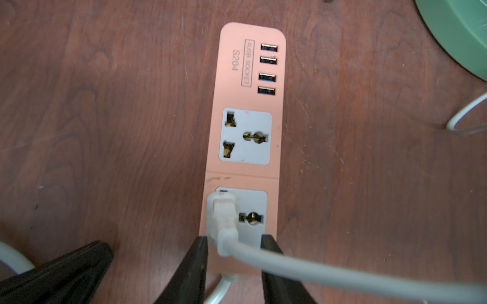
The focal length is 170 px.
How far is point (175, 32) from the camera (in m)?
0.162
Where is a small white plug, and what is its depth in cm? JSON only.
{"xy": [219, 228], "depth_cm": 8.5}
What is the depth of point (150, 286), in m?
0.128
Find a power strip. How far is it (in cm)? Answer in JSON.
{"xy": [246, 126], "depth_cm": 13.8}
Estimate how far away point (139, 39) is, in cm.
15.8
